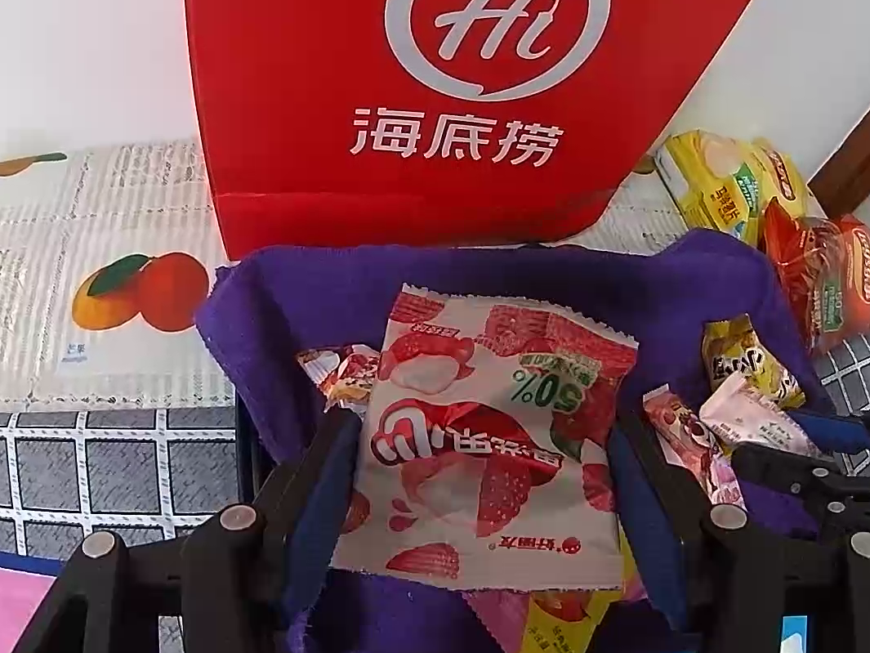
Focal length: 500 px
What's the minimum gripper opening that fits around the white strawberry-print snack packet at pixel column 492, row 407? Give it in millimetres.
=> 55
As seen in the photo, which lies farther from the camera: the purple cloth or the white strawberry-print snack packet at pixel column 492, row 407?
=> purple cloth
